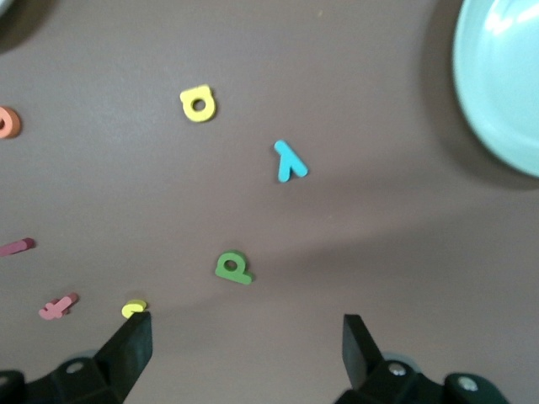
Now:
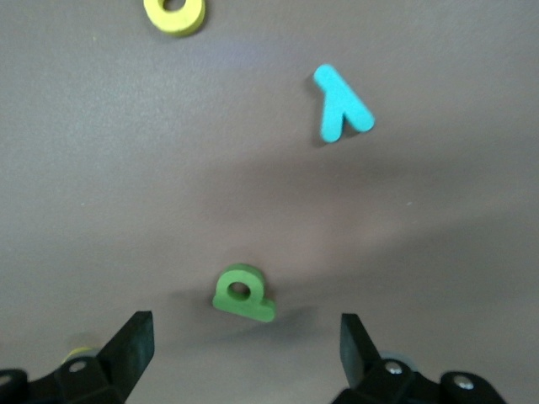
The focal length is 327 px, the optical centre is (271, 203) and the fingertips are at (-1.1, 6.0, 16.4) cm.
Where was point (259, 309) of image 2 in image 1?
[242, 276]
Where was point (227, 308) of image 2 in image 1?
[224, 275]
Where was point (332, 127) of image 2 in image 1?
[284, 174]
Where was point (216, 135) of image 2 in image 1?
[219, 175]
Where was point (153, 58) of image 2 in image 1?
[186, 134]
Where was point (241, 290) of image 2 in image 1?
[232, 265]
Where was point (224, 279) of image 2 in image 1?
[222, 258]
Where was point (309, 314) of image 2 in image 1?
[273, 280]
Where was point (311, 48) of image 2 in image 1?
[273, 130]
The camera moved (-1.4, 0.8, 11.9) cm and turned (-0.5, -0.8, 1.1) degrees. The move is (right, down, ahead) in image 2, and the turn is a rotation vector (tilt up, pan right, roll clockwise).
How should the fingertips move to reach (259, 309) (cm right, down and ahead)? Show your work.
In image 1: (242, 276)
Lens distortion: small
Without the rotation = (242, 276) rotated by (0.5, 0.8, -1.1) degrees = (248, 273)
Parallax in y = 273 - 309 = -36 px
Pixels from centre = 273 - 203 = 70 px
Depth = (focal length · move down - pixels from centre · move ahead) / parallax = (327 · 0.8 - 70 · 11.9) / (-36) = (261.6 - 833) / (-36) = -571.4 / (-36) = 15.9 cm
Right of the camera = (x - centre x) · depth / focal length = (259 - 271) · 15.9 / 327 = -0.6 cm
Down from the camera = (y - centre y) · depth / focal length = (309 - 203) · 15.9 / 327 = 5.2 cm
From the fingertips = (right, down, depth) - fingertips = (-0.6, 5.2, 15.9) - (-1.1, 6.0, 16.4) = (0.5, -0.8, -0.5) cm
Would the fingertips close on that exact spot? yes
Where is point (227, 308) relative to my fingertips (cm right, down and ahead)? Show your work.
In image 1: (224, 275)
Lens distortion: small
Without the rotation = (224, 275) rotated by (0.5, 0.8, -1.1) degrees = (230, 273)
Parallax in y = 273 - 308 = -35 px
Pixels from centre = 273 - 203 = 70 px
Depth = (focal length · move down - pixels from centre · move ahead) / parallax = (327 · 0.8 - 70 · 11.9) / (-35) = (261.6 - 833) / (-35) = -571.4 / (-35) = 16.3 cm
Right of the camera = (x - centre x) · depth / focal length = (227 - 271) · 16.3 / 327 = -2.2 cm
Down from the camera = (y - centre y) · depth / focal length = (308 - 203) · 16.3 / 327 = 5.2 cm
From the fingertips = (right, down, depth) - fingertips = (-2.2, 5.2, 16.3) - (-1.1, 6.0, 16.4) = (-1.1, -0.8, -0.1) cm
Would the fingertips close on that exact spot? yes
